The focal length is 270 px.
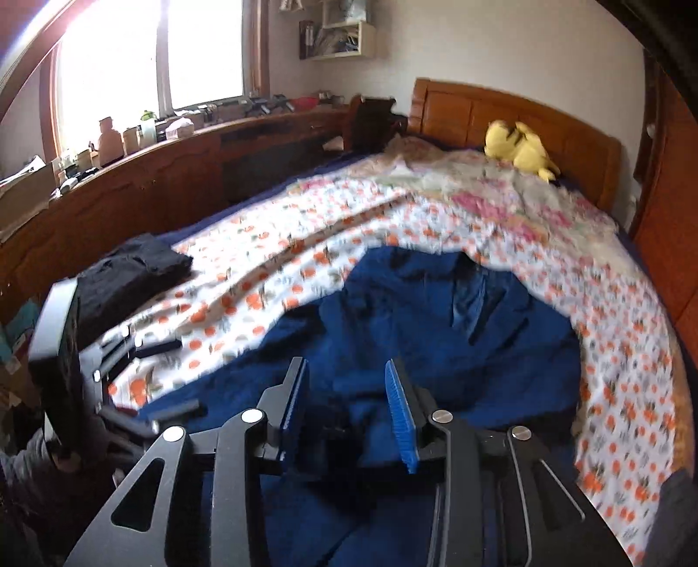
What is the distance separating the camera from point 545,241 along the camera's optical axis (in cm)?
55.1

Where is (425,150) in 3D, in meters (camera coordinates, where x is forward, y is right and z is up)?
(1.176, 0.380, 0.701)

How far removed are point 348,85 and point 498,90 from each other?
107.5cm

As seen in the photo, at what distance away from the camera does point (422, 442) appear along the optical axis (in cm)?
7.1

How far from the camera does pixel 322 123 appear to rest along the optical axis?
134.4 centimetres

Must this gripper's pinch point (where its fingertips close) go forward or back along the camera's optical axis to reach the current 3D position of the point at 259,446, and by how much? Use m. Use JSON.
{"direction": "back", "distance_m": 0.060}

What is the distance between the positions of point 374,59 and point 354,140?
1043mm

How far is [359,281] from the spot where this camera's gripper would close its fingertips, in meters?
0.287

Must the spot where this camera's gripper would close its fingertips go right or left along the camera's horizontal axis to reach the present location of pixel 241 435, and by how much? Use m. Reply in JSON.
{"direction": "left", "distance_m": 0.032}

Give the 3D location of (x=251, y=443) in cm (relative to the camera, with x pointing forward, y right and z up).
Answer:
(6.7, -2.9, -4.5)

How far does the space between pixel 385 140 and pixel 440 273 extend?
3.453ft

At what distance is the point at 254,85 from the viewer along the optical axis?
120.8 cm

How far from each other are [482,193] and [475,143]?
80.5 centimetres

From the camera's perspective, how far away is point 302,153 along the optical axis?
1.343 m

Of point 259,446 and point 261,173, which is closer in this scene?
point 259,446

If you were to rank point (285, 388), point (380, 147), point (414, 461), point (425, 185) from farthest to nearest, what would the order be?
point (380, 147)
point (425, 185)
point (285, 388)
point (414, 461)

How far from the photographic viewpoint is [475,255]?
47.7 cm

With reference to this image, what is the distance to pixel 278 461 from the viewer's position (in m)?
0.065

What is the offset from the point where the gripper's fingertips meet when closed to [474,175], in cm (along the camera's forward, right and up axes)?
(82.7, 51.9, 51.9)

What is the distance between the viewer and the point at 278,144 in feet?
3.914

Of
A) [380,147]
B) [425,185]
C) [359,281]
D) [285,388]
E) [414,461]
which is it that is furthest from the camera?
[380,147]

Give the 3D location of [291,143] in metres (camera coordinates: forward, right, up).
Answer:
(1.257, -0.303, 0.787)

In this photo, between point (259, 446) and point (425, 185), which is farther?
point (425, 185)

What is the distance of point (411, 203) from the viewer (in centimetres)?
64.9

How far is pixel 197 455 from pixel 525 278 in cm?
52.8

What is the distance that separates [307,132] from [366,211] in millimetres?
1020

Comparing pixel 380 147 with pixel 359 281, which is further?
pixel 380 147
